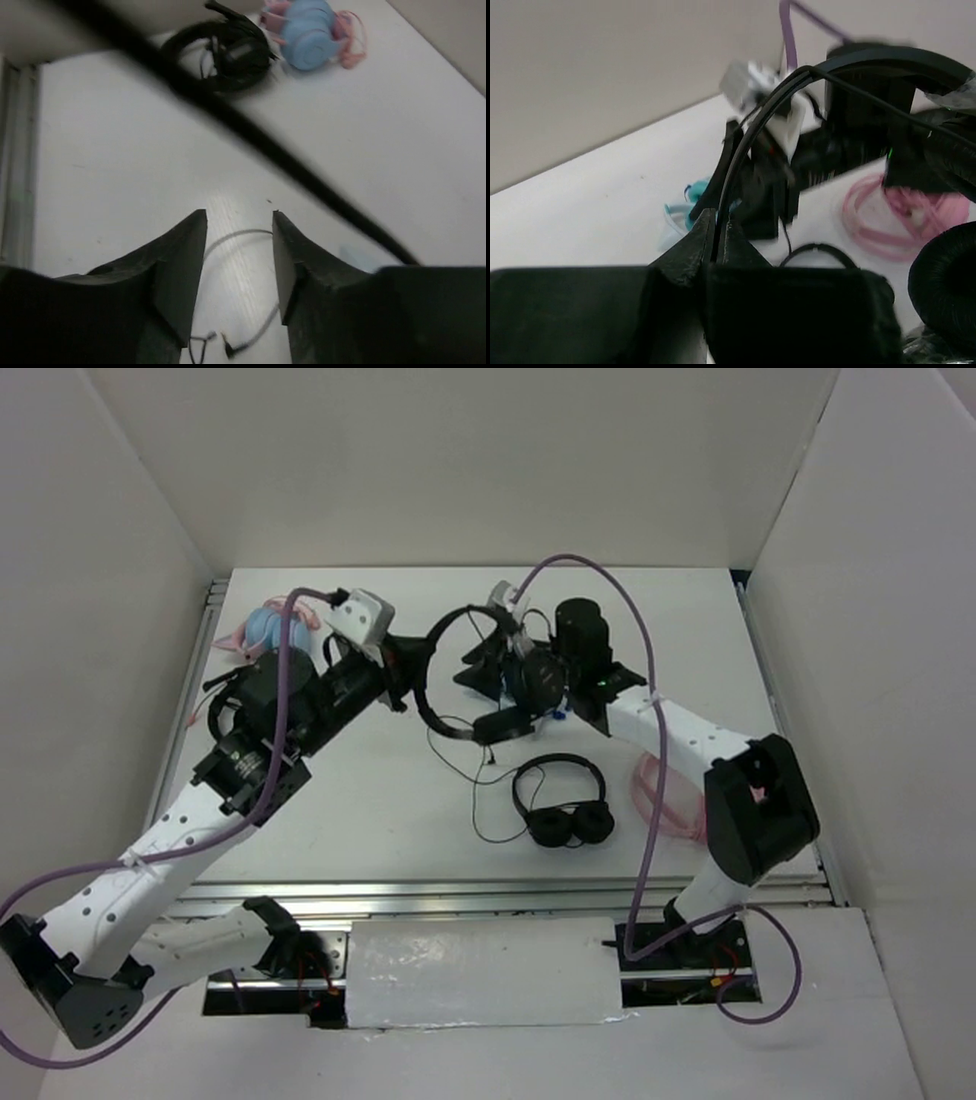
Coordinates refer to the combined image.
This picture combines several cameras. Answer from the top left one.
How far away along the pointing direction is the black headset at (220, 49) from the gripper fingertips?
Roughly 369 millimetres ahead of the tips.
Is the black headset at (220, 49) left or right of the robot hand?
My answer: left.
